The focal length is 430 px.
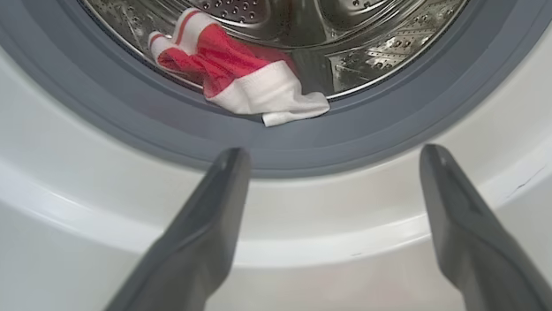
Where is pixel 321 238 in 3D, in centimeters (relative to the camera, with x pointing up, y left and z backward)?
(-6.8, -3.7, -36.6)

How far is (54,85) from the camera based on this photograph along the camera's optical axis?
267 mm

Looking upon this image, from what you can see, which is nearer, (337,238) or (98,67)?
(98,67)

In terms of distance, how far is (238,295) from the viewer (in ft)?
1.303

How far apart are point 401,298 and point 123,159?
0.899ft

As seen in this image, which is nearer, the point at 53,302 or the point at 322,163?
the point at 322,163

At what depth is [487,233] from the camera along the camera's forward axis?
7.4 centimetres

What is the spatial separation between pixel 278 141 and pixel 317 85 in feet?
0.217

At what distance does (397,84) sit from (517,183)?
11.4cm

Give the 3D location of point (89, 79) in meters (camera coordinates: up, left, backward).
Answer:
(0.046, 0.112, -0.271)

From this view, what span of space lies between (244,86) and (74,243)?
166 mm

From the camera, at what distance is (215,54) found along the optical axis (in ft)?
1.110

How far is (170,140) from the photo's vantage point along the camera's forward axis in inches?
11.99

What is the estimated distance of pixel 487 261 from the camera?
0.235ft

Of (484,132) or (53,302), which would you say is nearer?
(484,132)

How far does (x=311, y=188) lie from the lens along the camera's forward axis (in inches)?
13.13

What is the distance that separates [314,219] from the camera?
35.5 cm

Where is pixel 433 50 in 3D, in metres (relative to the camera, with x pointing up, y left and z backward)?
(0.077, -0.116, -0.303)

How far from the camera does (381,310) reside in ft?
1.389

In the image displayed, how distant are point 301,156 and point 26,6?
18.9 cm
